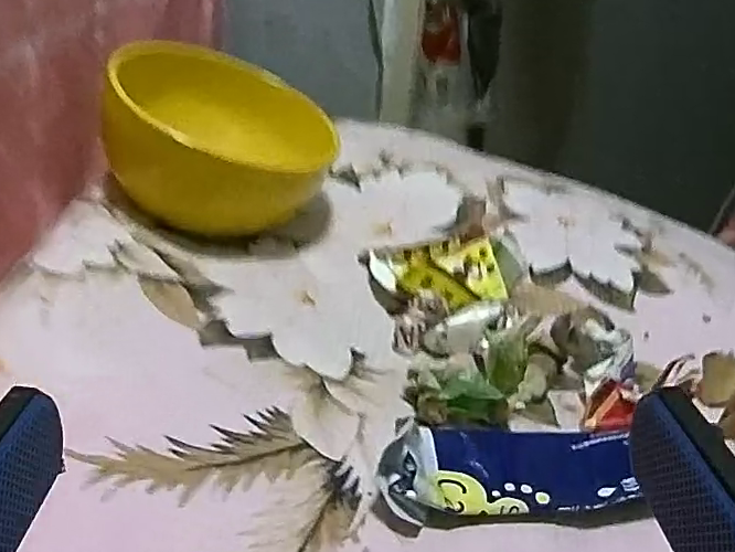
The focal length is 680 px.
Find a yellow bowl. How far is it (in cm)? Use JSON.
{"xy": [221, 166], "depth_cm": 32.3}
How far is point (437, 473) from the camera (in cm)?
21.9
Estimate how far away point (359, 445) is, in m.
0.241
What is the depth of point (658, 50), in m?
1.162
